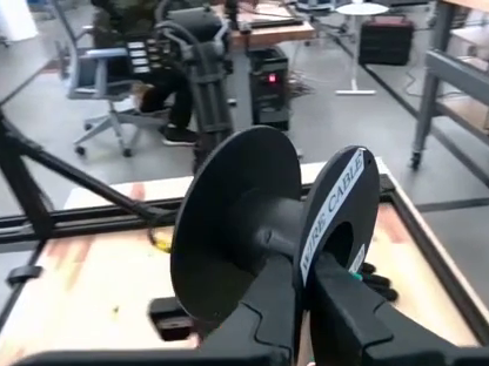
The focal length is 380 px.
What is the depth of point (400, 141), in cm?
289.4
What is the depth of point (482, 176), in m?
2.437
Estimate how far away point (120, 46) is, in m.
2.225
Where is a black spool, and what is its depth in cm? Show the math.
Pixel: (248, 221)
Edge pixels: (179, 213), (358, 252)
Span in pixels = √((358 − 179)² + (252 − 213)²) = 183 px
Physical span ≈ 6.1 cm
Depth = focal length × physical span ÷ span in pixels = 380 × 6.1 ÷ 183 = 12.7 cm
